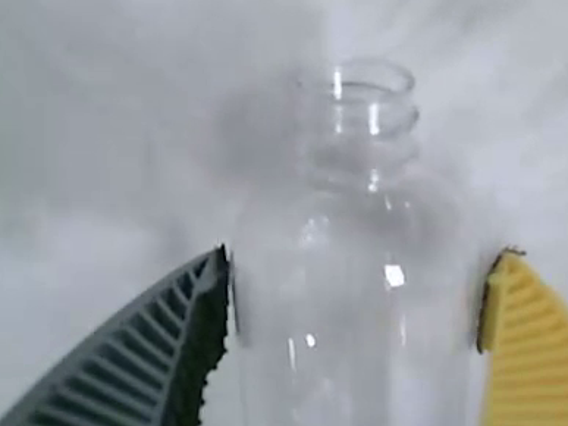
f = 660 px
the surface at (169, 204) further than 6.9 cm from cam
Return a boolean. True
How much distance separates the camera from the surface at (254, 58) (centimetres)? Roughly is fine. Roughly 12 cm
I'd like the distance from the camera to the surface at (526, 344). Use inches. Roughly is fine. Roughly 4 in
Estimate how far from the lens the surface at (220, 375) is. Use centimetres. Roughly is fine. Roughly 15 cm
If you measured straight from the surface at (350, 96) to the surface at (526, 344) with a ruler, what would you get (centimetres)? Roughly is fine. Roughly 5 cm
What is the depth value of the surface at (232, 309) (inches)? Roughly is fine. Roughly 5 in
